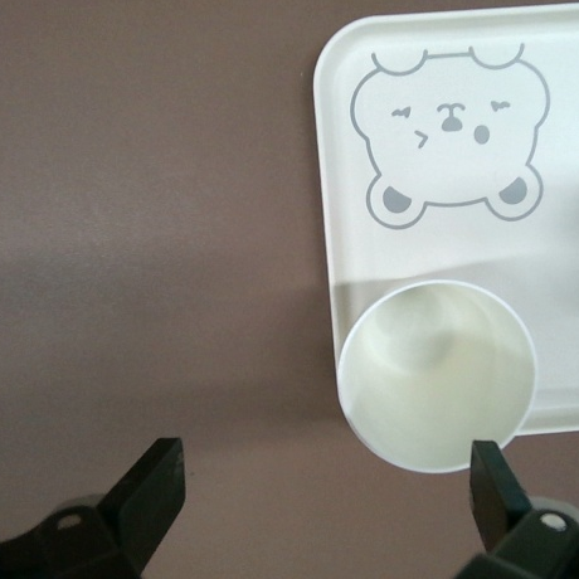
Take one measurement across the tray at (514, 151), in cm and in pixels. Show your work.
Actual size: about 22.0 cm
Opposite edges: (532, 8), (562, 429)
Apparent size = sqrt((562 - 532)^2 + (429 - 8)^2) = 422 px
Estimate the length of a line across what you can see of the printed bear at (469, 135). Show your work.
Actual size: about 9.0 cm
Opposite edges: (366, 143), (538, 130)
Apparent size = sqrt((538 - 366)^2 + (143 - 130)^2) = 172 px
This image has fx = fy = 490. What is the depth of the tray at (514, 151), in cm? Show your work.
Distance = focal length * actual size / apparent size = 490 * 22.0 / 422 = 25.5 cm
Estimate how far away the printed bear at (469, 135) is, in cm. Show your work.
Distance = focal length * actual size / apparent size = 490 * 9.0 / 172 = 25.6 cm
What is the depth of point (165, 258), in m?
0.263
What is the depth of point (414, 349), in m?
0.266
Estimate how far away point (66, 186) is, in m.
0.257
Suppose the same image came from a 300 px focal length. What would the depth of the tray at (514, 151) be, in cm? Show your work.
Distance = focal length * actual size / apparent size = 300 * 22.0 / 422 = 15.6 cm
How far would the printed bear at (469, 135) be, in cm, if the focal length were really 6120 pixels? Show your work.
Distance = focal length * actual size / apparent size = 6120 * 9.0 / 172 = 320.2 cm
